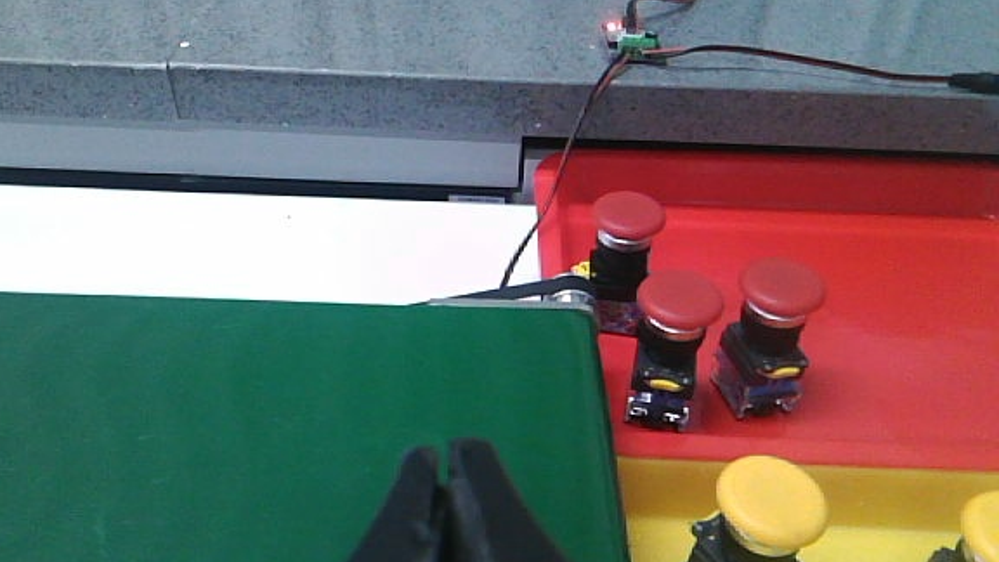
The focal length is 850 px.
Question: How wide is the red button @ column 677, row 299 where the fingers would close on it? Report lengths in cm. Round it.
Answer: Somewhere near 4cm.

Question: If you measured straight from the red tray @ column 897, row 229 to the red button @ column 677, row 299 with a ruler, what would you get? Report lengths in cm. Round it.
Answer: That's roughly 25cm.

Question: Which is at less depth: the red button @ column 677, row 299 or the red tray?
Answer: Pretty sure it's the red button.

